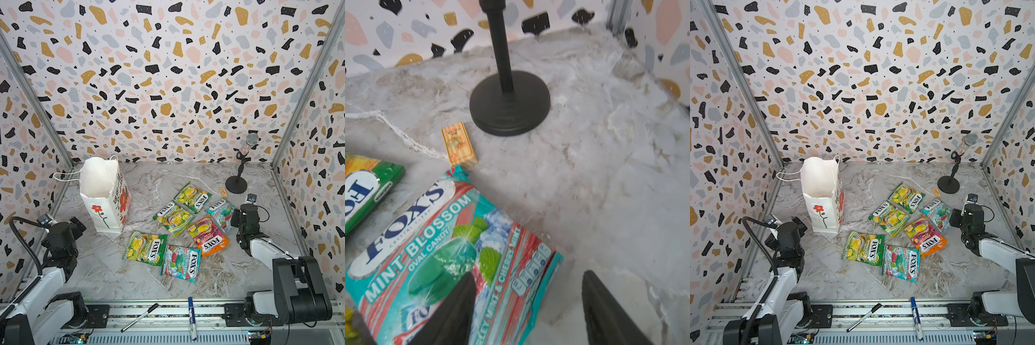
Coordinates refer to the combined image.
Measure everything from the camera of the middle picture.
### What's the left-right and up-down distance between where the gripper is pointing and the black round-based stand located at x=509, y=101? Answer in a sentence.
The in-plane displacement between the gripper axis and the black round-based stand located at x=509, y=101 amounts to 0.9 in to the left and 2.0 in up.

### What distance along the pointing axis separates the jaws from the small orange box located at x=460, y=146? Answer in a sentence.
To be level with the small orange box located at x=460, y=146, the gripper must still advance 6.2 in.

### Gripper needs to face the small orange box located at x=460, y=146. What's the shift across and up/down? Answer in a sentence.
Aligning the claw with the small orange box located at x=460, y=146 in the gripper frame takes 3.1 in to the left and 0.4 in up.

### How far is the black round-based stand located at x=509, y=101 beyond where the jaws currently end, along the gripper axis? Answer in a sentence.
The axial distance from the jaws to the black round-based stand located at x=509, y=101 is 8.0 in.

